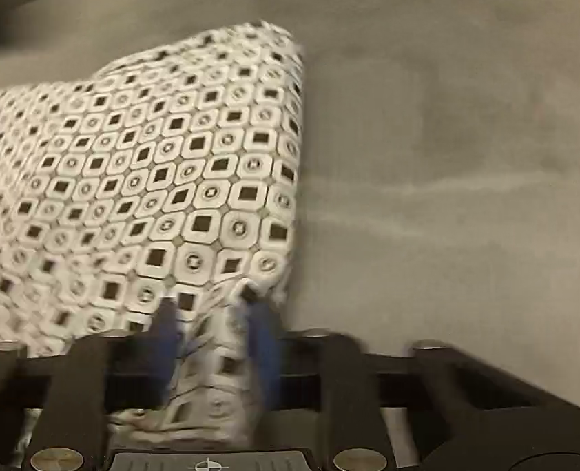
Q: the depth at the grey bed at column 514, row 107?
A: roughly 22.7cm
Q: What is the Euclidean distance between the spot at column 406, row 301 and the grey bed at column 514, row 107?
A: roughly 11.9cm
Q: please estimate depth for the spot at column 489, row 24
A: roughly 27.8cm
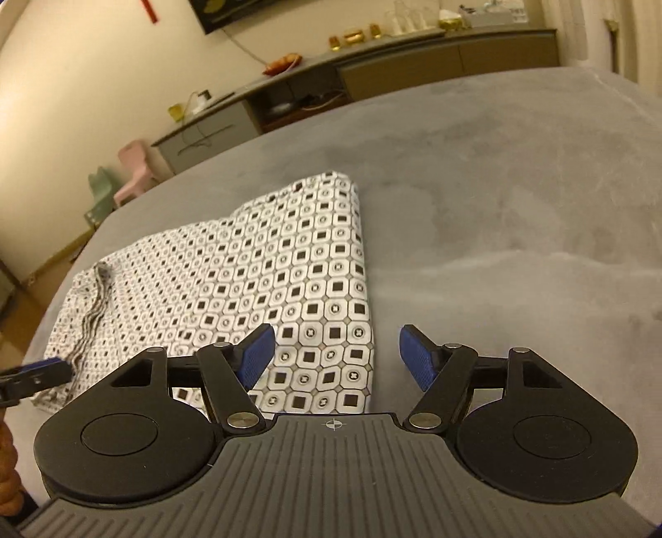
Q: the depth at the spot at column 202, row 34?
A: roughly 127.3cm
Q: What is the Euclidean distance between the spot at column 316, row 66 and the spot at column 387, row 226?
A: roughly 135.3cm
Q: please estimate depth for the spot at column 387, row 226
A: roughly 25.0cm
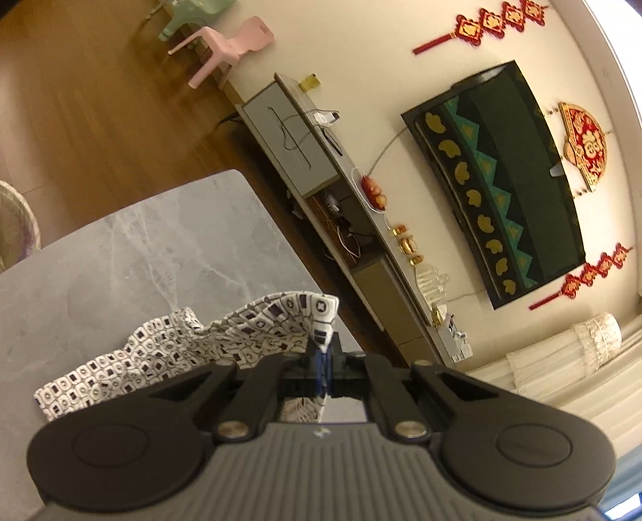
Q: the depth at the grey marble table at column 133, row 249?
A: roughly 30.1cm
Q: What is the Euclidean distance between the grey marble table at column 133, row 249 and the patterned garment at column 169, row 353?
A: roughly 13.3cm
Q: please estimate depth for the spot at column 191, row 168
A: roughly 121.5cm
